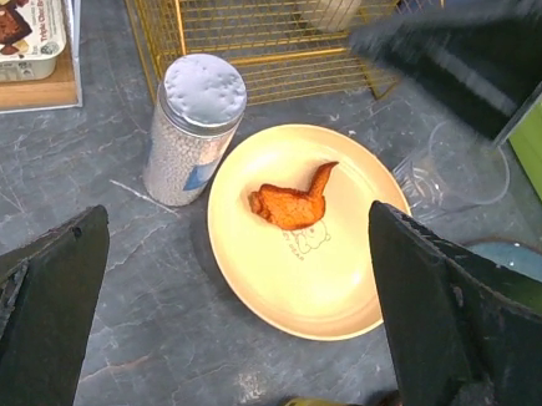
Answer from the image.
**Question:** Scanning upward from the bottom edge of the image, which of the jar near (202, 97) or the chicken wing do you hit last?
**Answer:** The jar.

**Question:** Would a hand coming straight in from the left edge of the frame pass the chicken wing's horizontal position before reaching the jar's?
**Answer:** No.

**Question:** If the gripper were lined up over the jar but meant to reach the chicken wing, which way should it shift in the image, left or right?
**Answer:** Right.

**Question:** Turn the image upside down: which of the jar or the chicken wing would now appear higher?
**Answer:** The chicken wing.

